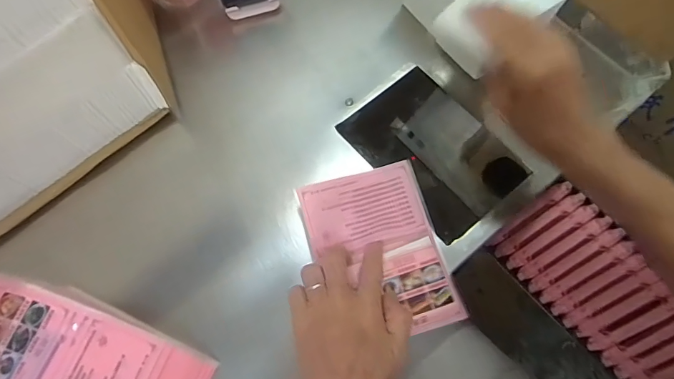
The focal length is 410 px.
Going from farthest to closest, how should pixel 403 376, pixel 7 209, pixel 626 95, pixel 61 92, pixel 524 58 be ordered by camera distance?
1. pixel 403 376
2. pixel 626 95
3. pixel 7 209
4. pixel 61 92
5. pixel 524 58

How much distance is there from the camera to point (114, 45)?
34.9 cm

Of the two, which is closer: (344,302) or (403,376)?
(344,302)

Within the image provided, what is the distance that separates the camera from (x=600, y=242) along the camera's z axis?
435mm

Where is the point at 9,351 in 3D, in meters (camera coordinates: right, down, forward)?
(-0.270, 0.134, 0.335)

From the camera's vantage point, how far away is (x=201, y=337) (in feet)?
2.001

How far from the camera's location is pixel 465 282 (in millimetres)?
1067

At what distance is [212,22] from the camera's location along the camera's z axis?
50.6 cm

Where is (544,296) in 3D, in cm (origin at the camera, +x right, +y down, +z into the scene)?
(23.9, 12.4, 46.8)

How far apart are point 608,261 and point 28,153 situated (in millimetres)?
585

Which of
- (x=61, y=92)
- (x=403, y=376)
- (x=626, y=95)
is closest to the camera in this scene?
(x=61, y=92)

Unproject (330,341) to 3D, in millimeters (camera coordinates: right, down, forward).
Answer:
(-5, 121, 322)

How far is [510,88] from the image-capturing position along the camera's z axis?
0.332 m

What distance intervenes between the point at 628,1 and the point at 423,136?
0.280 m

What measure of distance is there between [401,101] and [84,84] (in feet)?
1.313

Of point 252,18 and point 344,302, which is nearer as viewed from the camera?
point 344,302

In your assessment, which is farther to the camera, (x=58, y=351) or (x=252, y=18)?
(x=252, y=18)

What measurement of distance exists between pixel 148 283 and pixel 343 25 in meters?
0.435

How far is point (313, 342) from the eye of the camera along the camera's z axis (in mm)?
330

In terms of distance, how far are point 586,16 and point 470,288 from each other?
763mm

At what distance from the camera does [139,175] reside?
491mm

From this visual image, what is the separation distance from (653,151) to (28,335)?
809mm

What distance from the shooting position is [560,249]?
45.7cm
